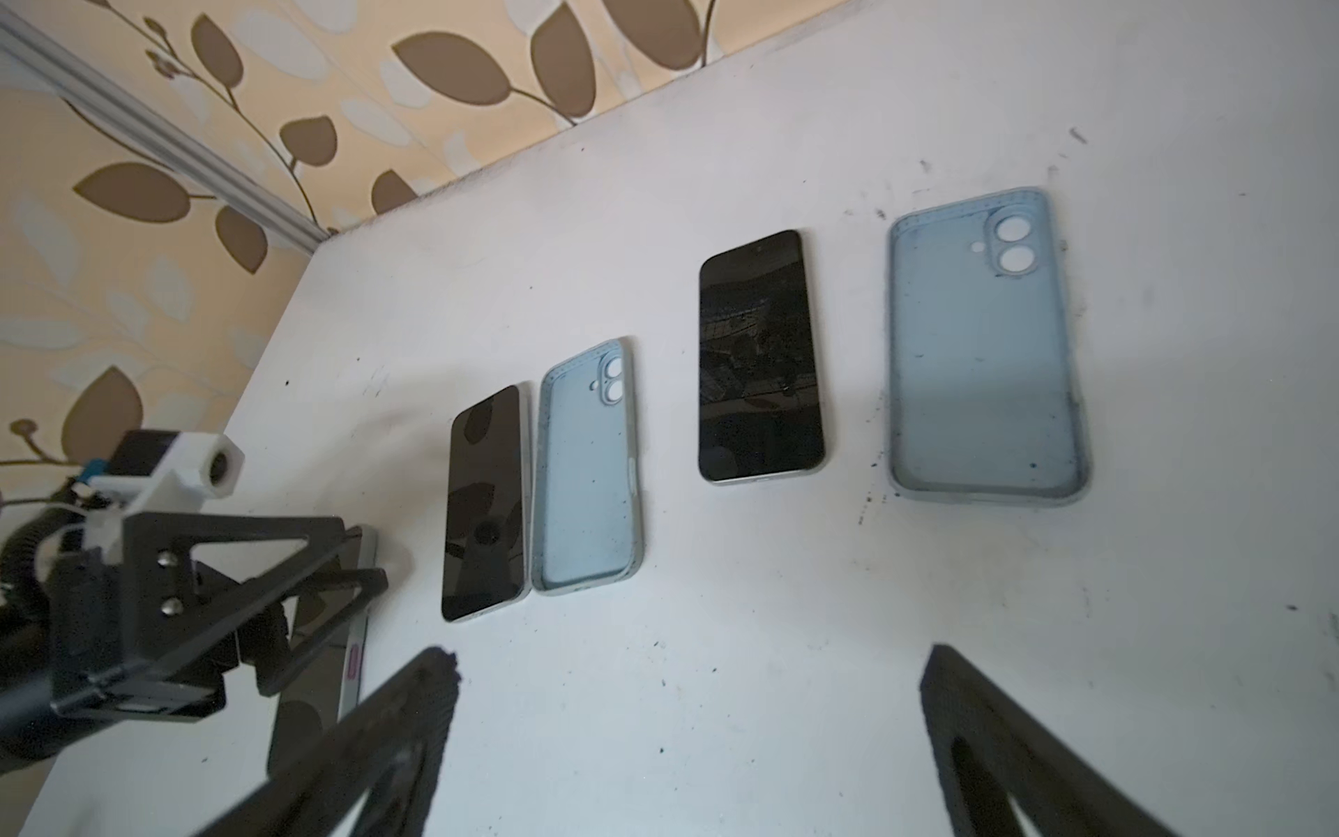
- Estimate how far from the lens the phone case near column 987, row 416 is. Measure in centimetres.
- It's about 20.9 centimetres away.
